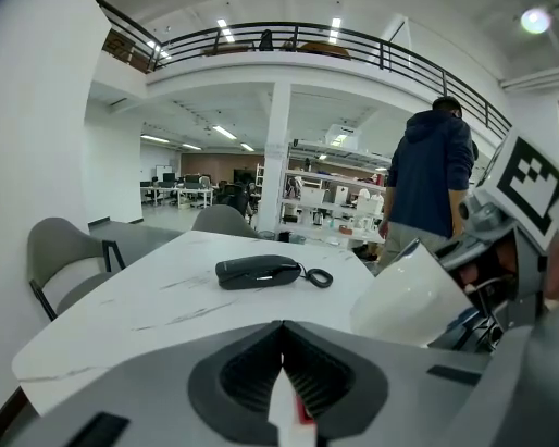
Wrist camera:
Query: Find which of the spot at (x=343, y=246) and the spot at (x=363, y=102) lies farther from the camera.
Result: The spot at (x=343, y=246).
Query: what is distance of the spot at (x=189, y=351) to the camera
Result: Around 0.2 feet.
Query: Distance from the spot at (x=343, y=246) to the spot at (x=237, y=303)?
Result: Around 9.2 feet.
